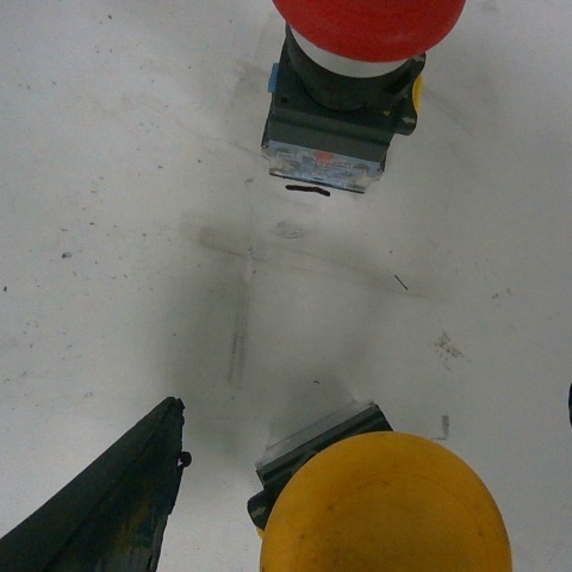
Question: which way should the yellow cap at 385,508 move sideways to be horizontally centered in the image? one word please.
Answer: Left.

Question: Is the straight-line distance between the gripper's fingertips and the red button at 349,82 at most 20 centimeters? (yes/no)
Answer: Yes.

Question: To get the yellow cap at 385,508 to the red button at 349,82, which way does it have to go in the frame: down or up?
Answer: Up.

